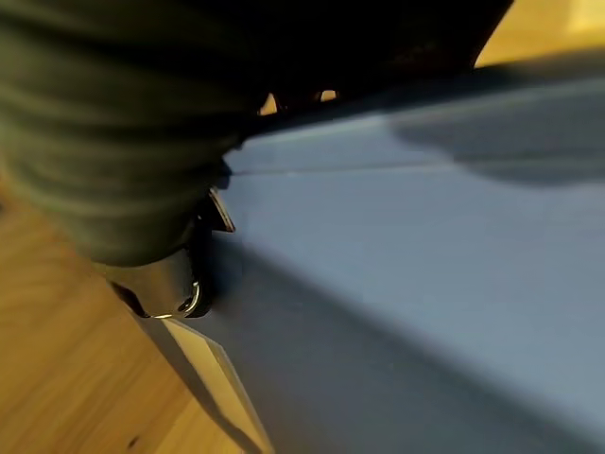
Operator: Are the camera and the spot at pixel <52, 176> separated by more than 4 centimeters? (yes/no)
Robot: Yes
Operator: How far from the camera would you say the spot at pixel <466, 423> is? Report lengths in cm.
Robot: I'd say 7.4 centimeters.
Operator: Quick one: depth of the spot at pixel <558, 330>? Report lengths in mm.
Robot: 47 millimeters.
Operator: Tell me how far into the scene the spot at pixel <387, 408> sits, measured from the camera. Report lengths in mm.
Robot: The spot at pixel <387, 408> sits about 92 millimeters away.
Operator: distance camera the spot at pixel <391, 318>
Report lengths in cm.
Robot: 6.6 centimeters.
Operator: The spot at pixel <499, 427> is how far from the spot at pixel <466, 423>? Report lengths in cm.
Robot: Best guess: 0.8 centimeters.
